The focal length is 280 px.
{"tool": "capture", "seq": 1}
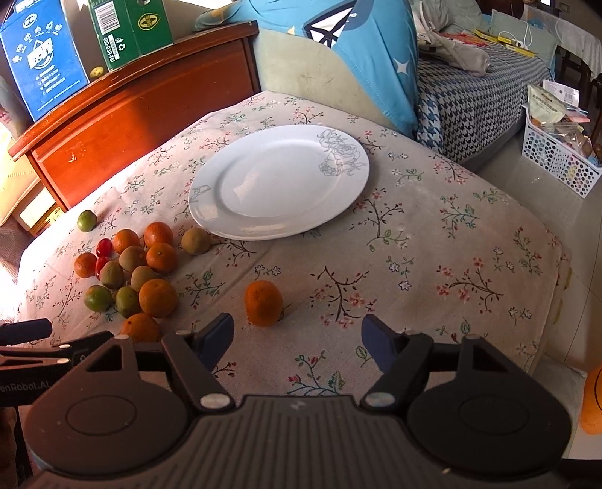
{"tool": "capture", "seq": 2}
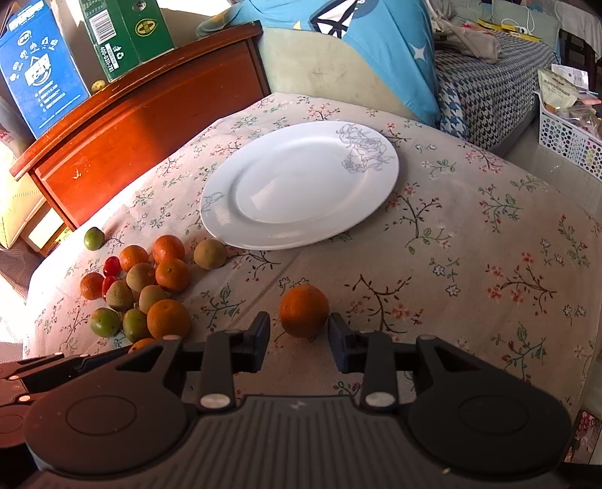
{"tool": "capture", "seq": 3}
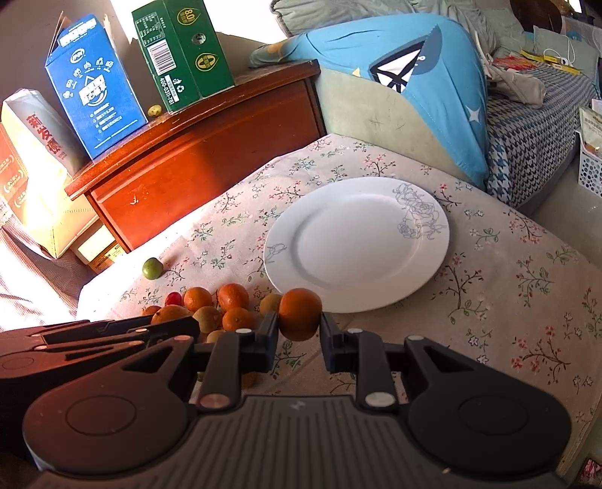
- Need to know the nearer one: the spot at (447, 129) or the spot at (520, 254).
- the spot at (520, 254)
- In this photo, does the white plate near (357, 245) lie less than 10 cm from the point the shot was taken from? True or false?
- false
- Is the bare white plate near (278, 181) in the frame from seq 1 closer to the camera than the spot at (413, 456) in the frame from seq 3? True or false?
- false
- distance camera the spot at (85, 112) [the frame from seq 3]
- approximately 35.7 cm
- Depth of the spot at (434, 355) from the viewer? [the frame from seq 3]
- approximately 7.6 cm
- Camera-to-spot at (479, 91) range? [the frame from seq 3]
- approximately 23.7 cm
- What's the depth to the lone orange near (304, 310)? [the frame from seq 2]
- approximately 14.1 cm
